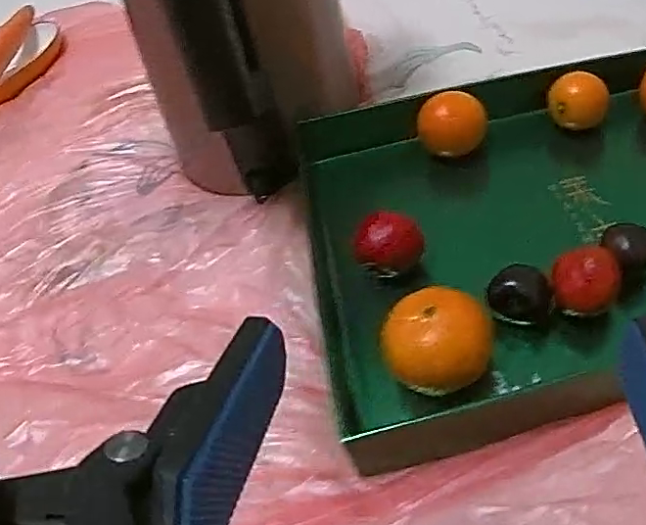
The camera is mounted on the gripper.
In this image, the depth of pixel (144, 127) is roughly 46.5 centimeters.
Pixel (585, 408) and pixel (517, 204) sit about 13.4 centimeters from each other.
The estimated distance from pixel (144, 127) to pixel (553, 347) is 35.6 centimeters.
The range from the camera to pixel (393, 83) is 42.6 centimeters.
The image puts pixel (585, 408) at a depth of 22.3 centimeters.
